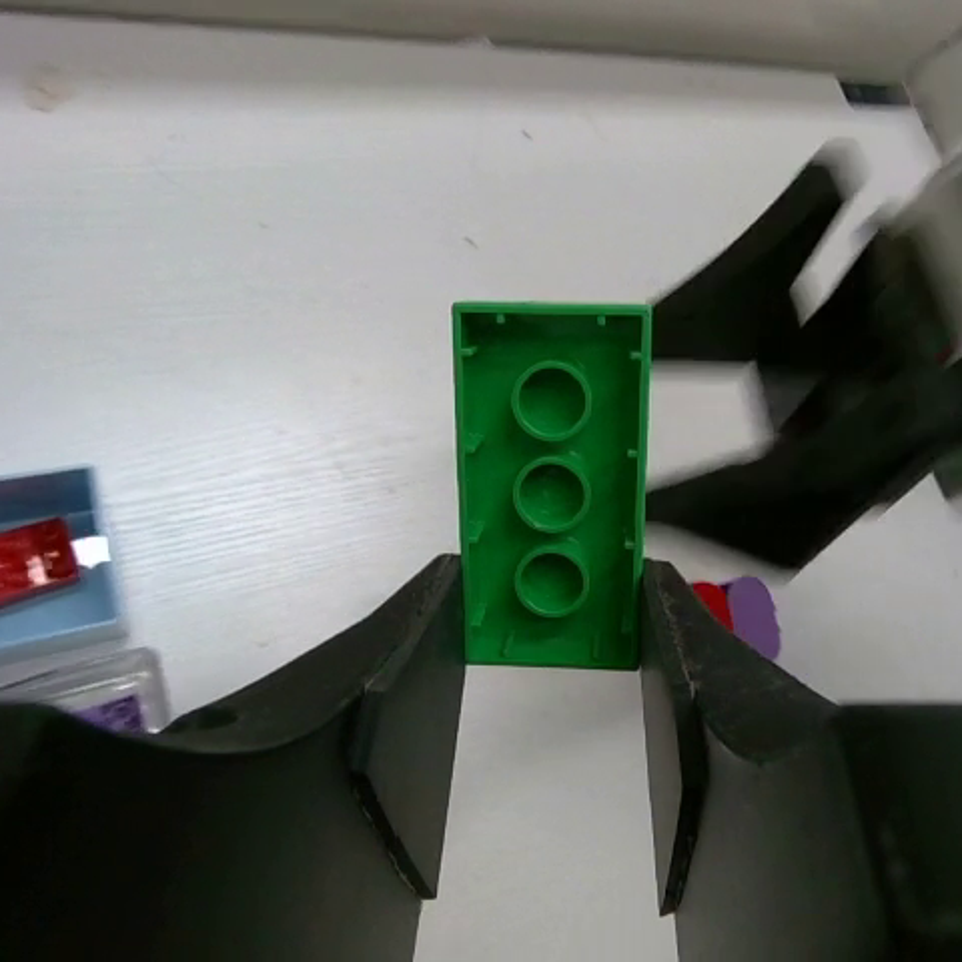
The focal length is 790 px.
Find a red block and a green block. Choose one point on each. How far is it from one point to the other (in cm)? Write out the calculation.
Red block: at (11, 566), depth ≈ 36.9 cm
Green block: at (550, 375), depth ≈ 12.9 cm
Difference across the image ≈ 27.1 cm
Depth difference = 36.9 - 12.9 = 24.0 cm
Total distance = √(difference across the image² + depth difference²) = √(27.1² + 24.0²) = 36.2 cm
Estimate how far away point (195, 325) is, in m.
0.461
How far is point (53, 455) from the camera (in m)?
0.410
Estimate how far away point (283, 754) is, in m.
0.060
